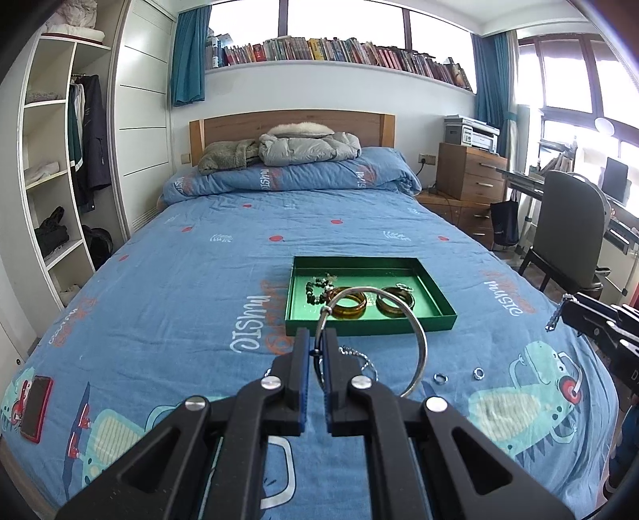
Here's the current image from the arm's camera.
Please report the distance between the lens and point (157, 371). 307 mm
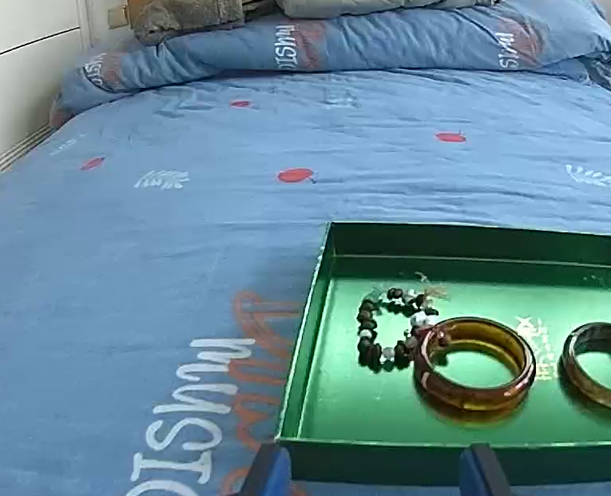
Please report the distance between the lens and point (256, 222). 495 mm
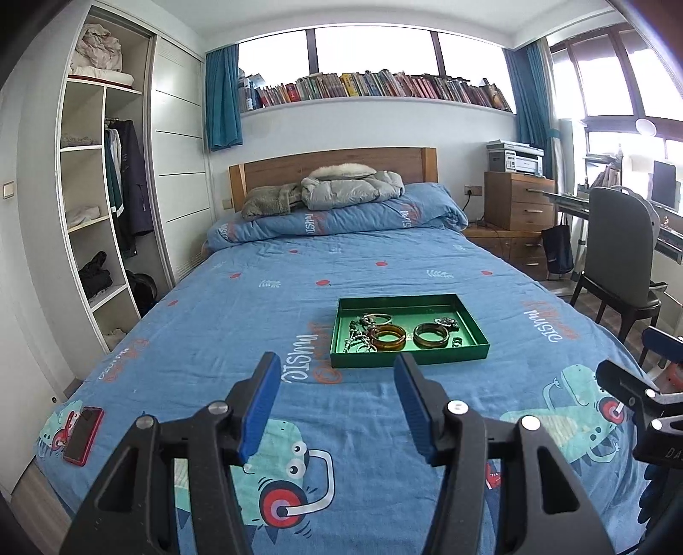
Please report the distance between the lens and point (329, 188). 1427 mm
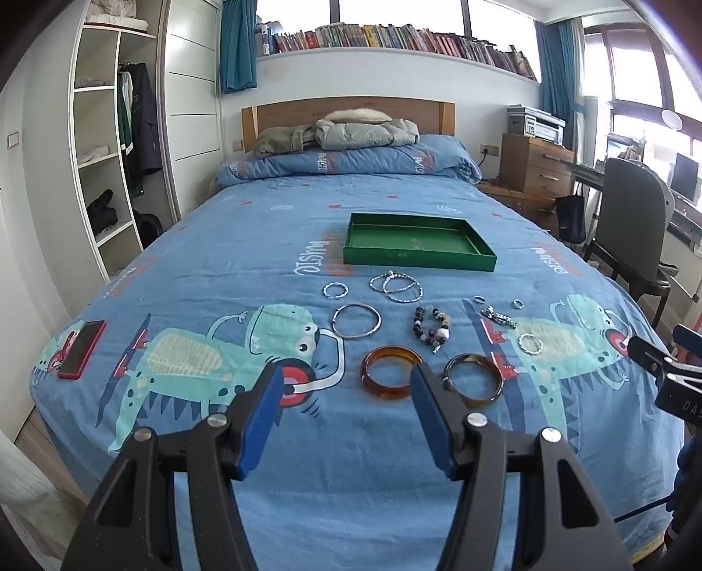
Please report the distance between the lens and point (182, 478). 181 mm
